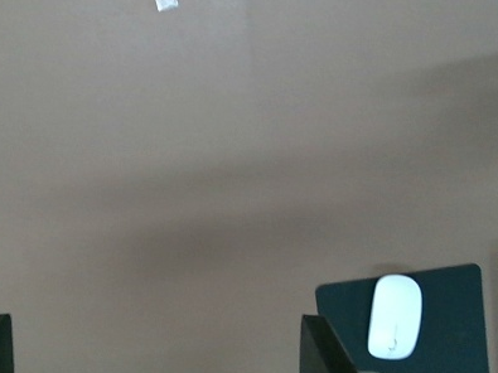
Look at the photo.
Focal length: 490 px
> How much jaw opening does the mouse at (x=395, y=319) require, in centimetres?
6.2 cm
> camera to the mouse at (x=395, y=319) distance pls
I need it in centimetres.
60.4 cm
